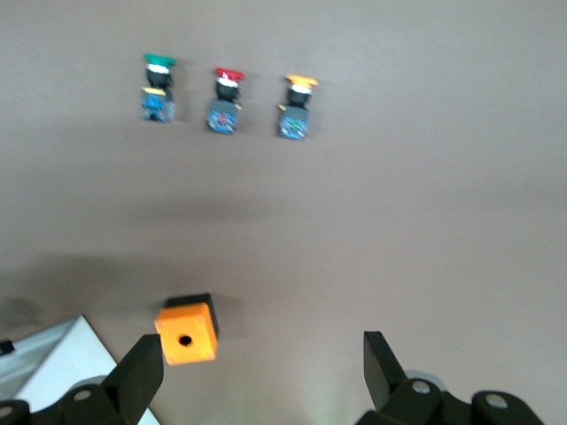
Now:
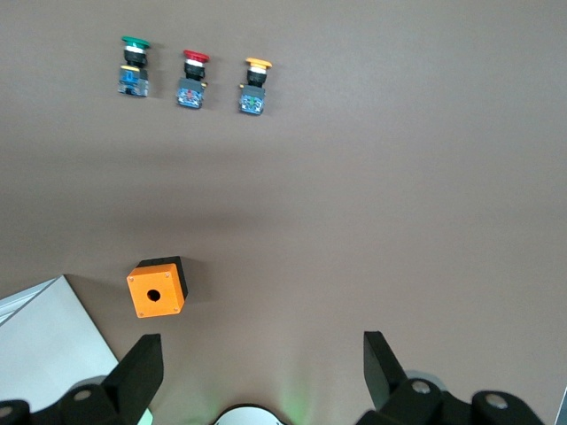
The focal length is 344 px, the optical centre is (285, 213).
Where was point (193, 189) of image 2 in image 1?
[225, 222]
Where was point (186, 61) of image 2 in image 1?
[217, 80]
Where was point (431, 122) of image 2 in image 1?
[495, 141]
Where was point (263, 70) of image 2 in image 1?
[308, 89]
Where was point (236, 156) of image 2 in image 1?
[274, 184]
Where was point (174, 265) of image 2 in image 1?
[205, 305]
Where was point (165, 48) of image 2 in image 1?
[192, 64]
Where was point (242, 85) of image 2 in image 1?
[282, 106]
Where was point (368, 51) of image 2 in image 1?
[427, 63]
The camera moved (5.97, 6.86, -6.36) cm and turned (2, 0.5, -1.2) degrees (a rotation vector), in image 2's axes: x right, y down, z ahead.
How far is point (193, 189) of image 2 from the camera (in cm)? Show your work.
Match in image 1: (225, 222)
Lens distortion: small
Without the rotation = (225, 222) rotated by (-2, -0.5, 1.2) degrees = (222, 233)
Shift in y = 233 - 189 = 44 px
Pixels from centre = 233 - 213 = 20 px
Depth = (focal length * move down - pixels from centre * move ahead) / shift = (344 * 6.86 - 20 * (-6.36)) / 44 = (2359.84 - (-127.2)) / 44 = 2487.04 / 44 = 56.5 cm
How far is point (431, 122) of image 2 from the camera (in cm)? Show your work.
Match in image 1: (495, 141)
Lens distortion: small
Without the rotation = (495, 141) rotated by (-2, -0.5, 1.2) degrees = (491, 158)
Shift in x = 491 - 431 = 60 px
Pixels from centre = 491 - 285 = 206 px
Depth = (focal length * move right - pixels from centre * move ahead) / shift = (344 * 5.97 - 206 * (-6.36)) / 60 = (2053.68 - (-1310.16)) / 60 = 3363.84 / 60 = 56.1 cm
